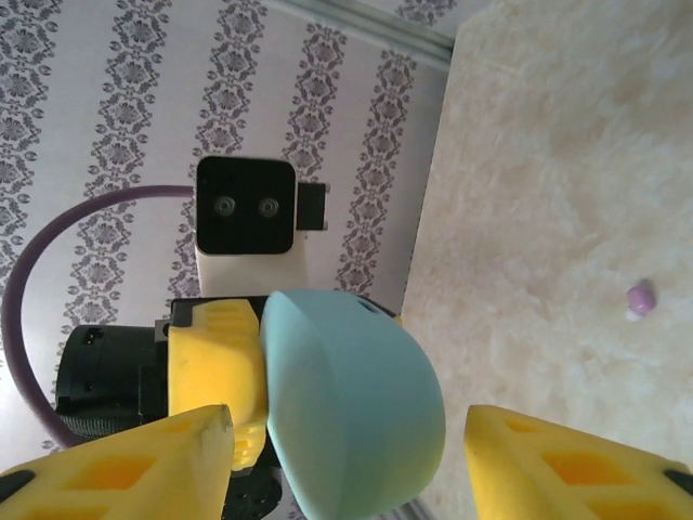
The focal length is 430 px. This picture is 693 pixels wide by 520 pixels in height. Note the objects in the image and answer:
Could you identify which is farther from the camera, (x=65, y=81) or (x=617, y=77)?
(x=65, y=81)

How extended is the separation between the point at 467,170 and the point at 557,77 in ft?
0.551

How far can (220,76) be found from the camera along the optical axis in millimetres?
657

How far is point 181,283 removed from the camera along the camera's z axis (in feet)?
2.205

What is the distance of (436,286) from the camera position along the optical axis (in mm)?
627

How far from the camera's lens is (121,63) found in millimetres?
613

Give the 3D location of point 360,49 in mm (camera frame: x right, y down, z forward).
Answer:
(23, -366, 720)

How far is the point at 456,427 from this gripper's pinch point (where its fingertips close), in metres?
0.480

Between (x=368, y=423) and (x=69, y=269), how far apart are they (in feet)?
2.238

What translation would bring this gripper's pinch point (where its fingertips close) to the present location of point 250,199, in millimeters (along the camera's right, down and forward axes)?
(-40, -62, 83)

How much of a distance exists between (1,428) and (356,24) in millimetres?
824

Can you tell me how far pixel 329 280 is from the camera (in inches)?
29.44

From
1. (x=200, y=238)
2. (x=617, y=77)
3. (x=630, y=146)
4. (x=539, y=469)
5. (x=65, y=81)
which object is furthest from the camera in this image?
(x=65, y=81)

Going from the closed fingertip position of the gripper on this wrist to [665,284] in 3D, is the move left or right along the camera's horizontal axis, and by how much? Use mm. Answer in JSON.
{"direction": "right", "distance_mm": 239}

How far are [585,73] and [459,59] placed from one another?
29.2cm

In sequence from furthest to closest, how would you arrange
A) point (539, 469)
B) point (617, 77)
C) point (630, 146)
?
point (617, 77), point (630, 146), point (539, 469)

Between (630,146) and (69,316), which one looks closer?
(630,146)

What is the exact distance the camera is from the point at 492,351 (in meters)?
0.487

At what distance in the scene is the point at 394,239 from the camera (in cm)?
77.7

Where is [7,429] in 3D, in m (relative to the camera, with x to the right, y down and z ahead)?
(-0.498, 0.241, 0.618)

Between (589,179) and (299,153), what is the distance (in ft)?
1.474

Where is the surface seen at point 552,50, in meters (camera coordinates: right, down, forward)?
(0.232, -0.241, 0.475)

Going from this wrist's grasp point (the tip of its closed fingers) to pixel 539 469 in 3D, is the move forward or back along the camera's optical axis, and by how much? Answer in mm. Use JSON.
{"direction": "back", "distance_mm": 30}

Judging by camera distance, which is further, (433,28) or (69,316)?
(433,28)

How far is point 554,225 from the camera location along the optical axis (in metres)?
0.430

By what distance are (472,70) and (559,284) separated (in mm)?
378

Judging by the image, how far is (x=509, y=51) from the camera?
0.551 metres
